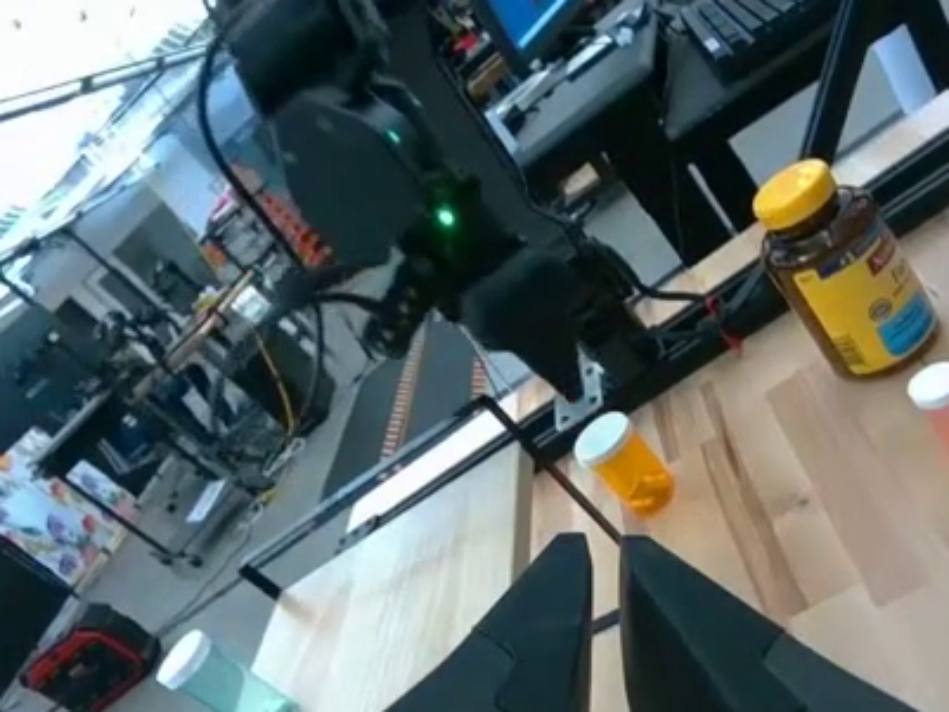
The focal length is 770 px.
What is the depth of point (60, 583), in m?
4.14
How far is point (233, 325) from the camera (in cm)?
427.9
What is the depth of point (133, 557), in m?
4.74
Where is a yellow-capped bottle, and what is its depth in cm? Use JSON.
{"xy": [836, 261], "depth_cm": 44.1}
